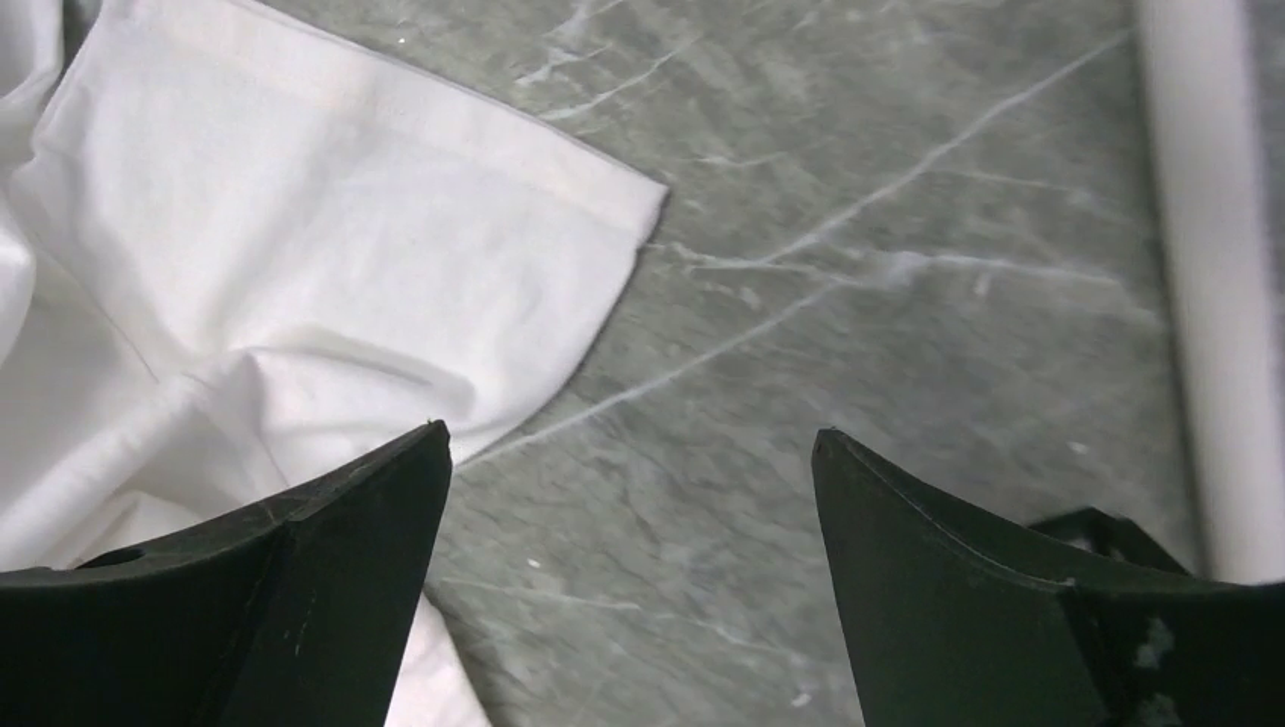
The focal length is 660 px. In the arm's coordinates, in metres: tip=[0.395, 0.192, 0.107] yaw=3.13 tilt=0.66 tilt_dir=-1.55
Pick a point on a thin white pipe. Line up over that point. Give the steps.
Thin white pipe: at (1197, 67)
Where the gripper would land: (646, 356)
Error right in the image: about 0.171 m
Error up in the image: about 0.097 m
Image right, in the arm's axes = (cos(yaw), sin(yaw)) = (cos(3.13), sin(3.13)) = (-1.000, 0.012)
Image up, in the arm's axes = (-sin(yaw), cos(yaw)) = (-0.012, -1.000)
Move = error right * image right + error up * image up = 0.171 * (-1.000, 0.012) + 0.097 * (-0.012, -1.000) = (-0.172, -0.095) m
Goal = tip + move = (0.395, 0.192) + (-0.172, -0.095) = (0.223, 0.097) m
Length of the move = sqrt((-0.172)^2 + (-0.095)^2) = 0.196 m
Lined up to begin with (within 0.02 m)? 0.196 >= 0.02, so no
